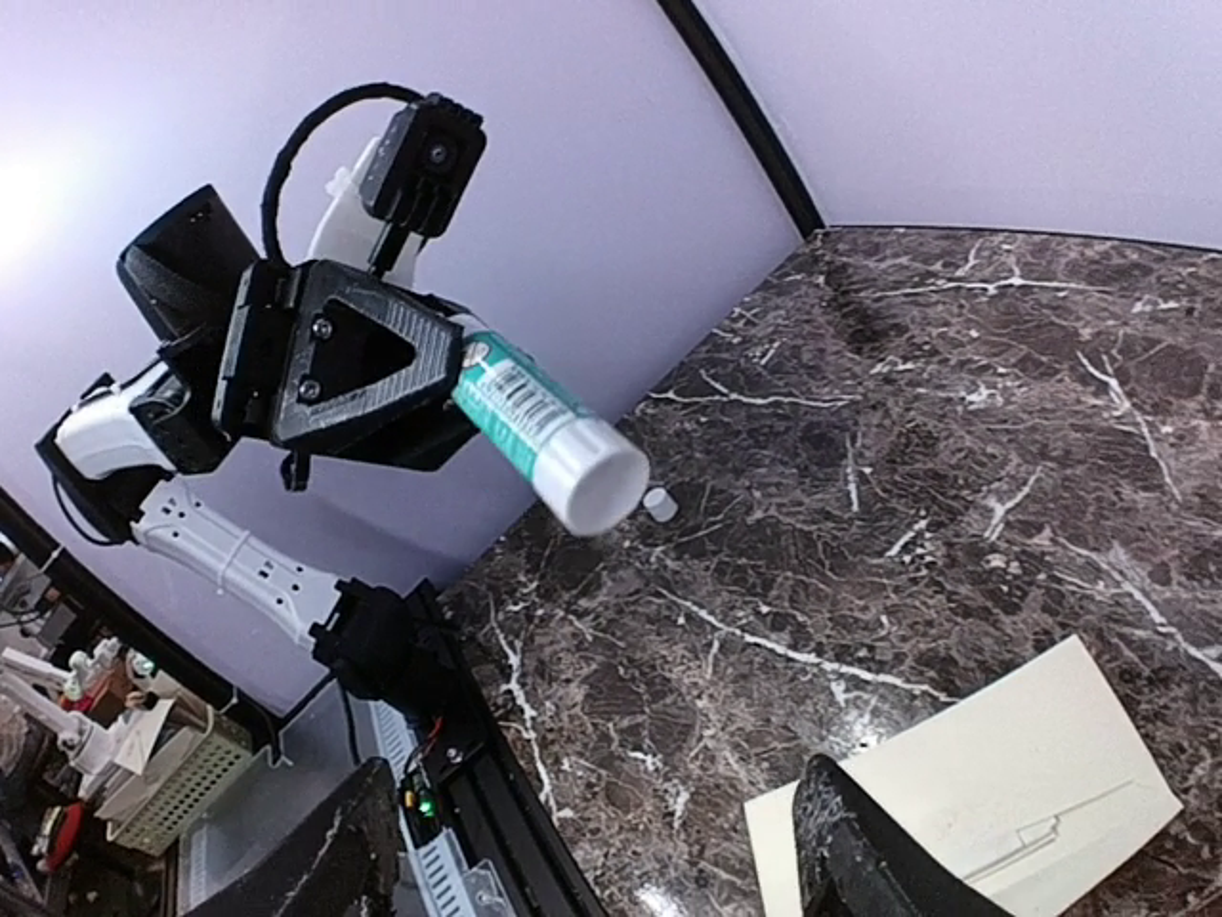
In distance from the camera, the envelope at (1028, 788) compared with the small bottle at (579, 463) is farther.
The envelope, as compared with the small bottle, is found further to the right in the image.
Considering only the image's vertical axis, the way the envelope lies from the small bottle is down.
